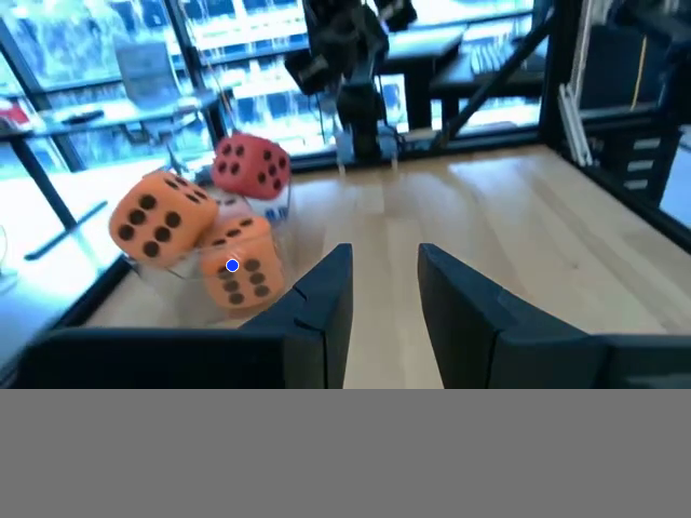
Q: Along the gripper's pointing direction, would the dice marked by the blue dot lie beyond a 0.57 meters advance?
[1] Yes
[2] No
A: 2
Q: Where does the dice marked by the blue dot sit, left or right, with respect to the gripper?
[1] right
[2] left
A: 2
